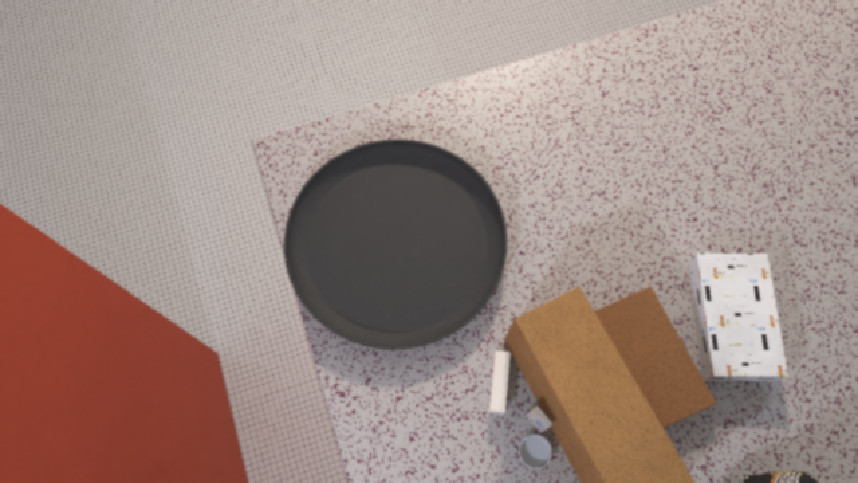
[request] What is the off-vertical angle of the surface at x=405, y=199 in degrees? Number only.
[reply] 90
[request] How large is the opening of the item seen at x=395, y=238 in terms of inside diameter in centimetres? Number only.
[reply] 24.8
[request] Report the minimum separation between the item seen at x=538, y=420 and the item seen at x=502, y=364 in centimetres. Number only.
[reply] 2.4
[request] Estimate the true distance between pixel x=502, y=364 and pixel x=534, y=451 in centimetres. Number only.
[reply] 9.6
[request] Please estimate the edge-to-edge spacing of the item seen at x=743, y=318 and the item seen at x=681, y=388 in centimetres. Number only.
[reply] 0.8
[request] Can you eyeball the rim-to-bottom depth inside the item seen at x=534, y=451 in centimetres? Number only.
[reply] 1.1
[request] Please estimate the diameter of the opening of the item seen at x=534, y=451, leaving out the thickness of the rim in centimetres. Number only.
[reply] 3.2
